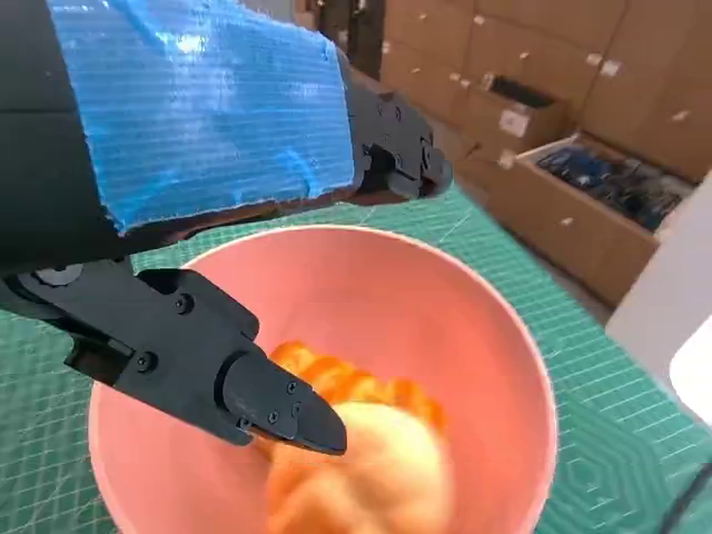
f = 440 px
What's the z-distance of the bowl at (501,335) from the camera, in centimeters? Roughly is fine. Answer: Its depth is about 21 cm.
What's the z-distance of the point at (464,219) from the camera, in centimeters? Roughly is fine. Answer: Its depth is about 45 cm.
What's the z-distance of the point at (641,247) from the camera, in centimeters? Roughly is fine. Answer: Its depth is about 116 cm.
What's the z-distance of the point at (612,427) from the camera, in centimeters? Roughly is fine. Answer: Its depth is about 28 cm.
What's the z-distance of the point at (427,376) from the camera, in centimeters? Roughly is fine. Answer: Its depth is about 25 cm.
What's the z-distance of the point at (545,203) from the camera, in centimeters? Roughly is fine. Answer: Its depth is about 135 cm.
